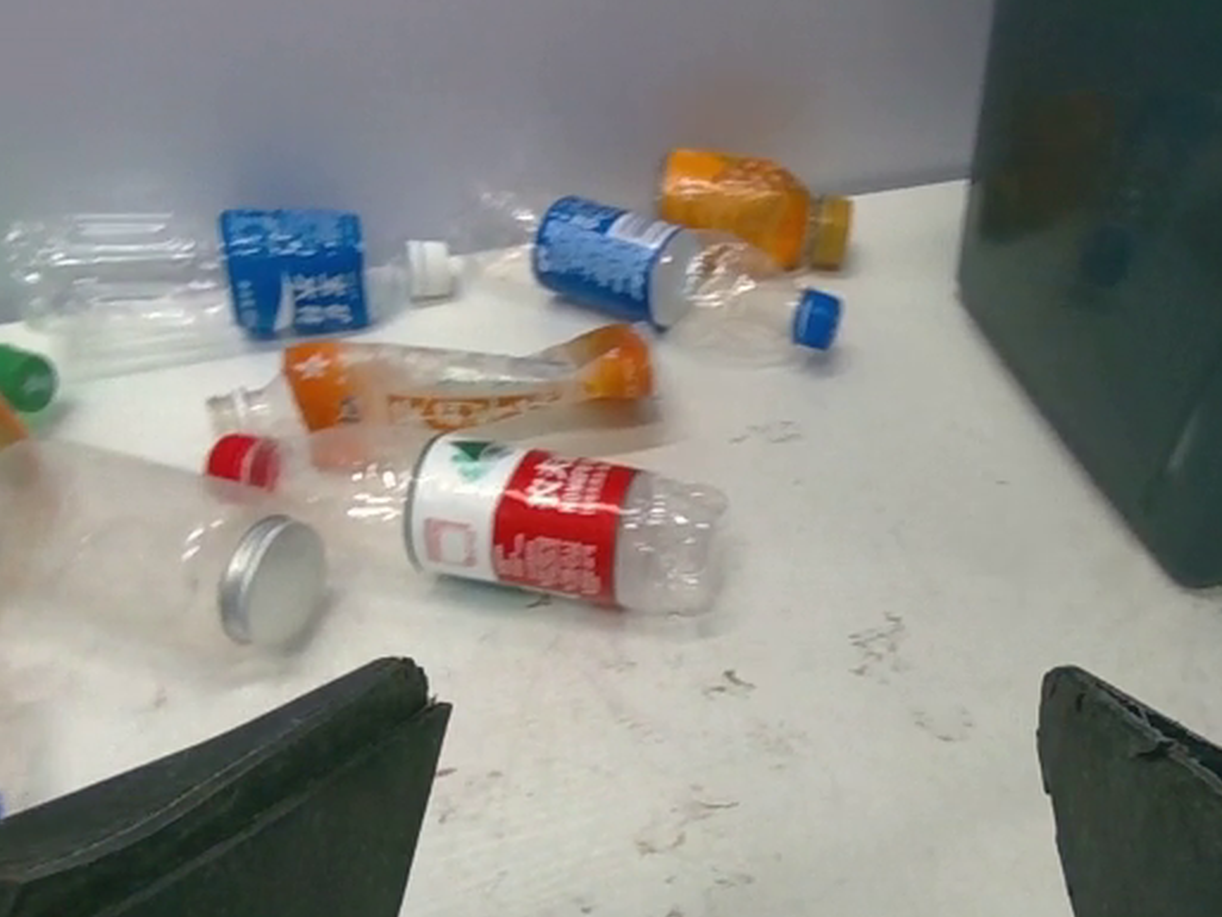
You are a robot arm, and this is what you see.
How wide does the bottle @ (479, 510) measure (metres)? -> roughly 0.057 m
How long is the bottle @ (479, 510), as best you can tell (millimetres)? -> Roughly 226 mm at its longest.
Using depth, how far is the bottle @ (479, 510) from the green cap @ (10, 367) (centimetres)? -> I get 26.5 cm.
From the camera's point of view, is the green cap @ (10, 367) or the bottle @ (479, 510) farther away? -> The green cap is the more distant one.
